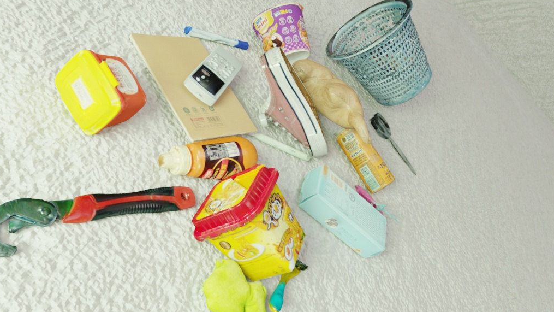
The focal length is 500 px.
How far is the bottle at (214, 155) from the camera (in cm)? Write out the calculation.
Edges: (159, 166), (256, 151)
Real span across the view: about 14.0 cm
Apparent span = sqrt((256 - 159)^2 + (166 - 151)^2) = 98 px
Depth = focal length * real span / apparent span = 500 * 14.0 / 98 = 71.4 cm
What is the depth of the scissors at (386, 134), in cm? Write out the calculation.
Edges: (374, 114), (414, 174)
Real span across the view: about 17.1 cm
Apparent span = sqrt((414 - 374)^2 + (174 - 114)^2) = 72 px
Depth = focal length * real span / apparent span = 500 * 17.1 / 72 = 118.8 cm
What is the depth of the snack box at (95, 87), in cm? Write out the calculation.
Edges: (77, 53), (120, 123)
Real span across the view: about 10.5 cm
Apparent span = sqrt((120 - 77)^2 + (123 - 53)^2) = 82 px
Depth = focal length * real span / apparent span = 500 * 10.5 / 82 = 64.0 cm
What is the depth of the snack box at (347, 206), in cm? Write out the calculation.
Edges: (303, 179), (385, 247)
Real span across the view: about 18.6 cm
Apparent span = sqrt((385 - 303)^2 + (247 - 179)^2) = 107 px
Depth = focal length * real span / apparent span = 500 * 18.6 / 107 = 86.9 cm
